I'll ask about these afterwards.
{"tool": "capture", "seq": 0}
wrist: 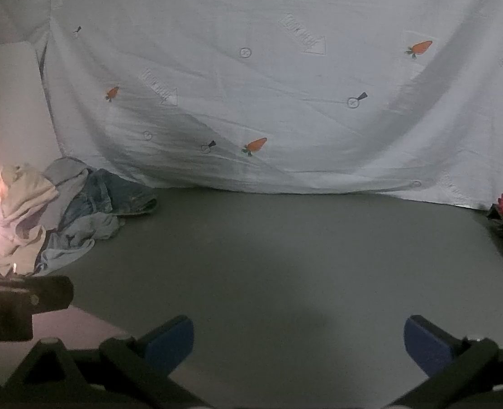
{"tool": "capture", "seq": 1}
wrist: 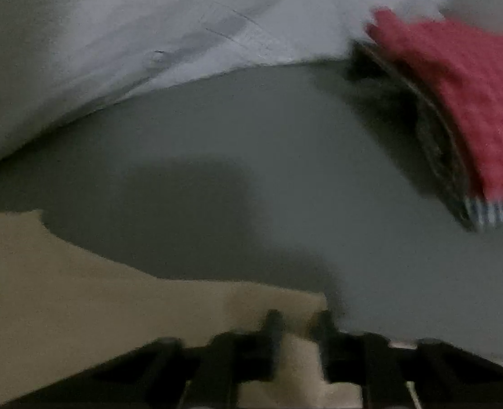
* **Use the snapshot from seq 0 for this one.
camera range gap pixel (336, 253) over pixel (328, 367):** 0.251 m
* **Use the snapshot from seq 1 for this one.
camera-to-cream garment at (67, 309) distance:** 0.183 m
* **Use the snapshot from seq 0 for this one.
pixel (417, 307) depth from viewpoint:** 0.479 m
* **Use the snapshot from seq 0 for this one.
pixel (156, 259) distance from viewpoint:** 0.663 m
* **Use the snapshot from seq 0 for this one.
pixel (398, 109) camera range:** 0.760 m
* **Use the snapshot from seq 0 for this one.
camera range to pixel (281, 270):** 0.607 m
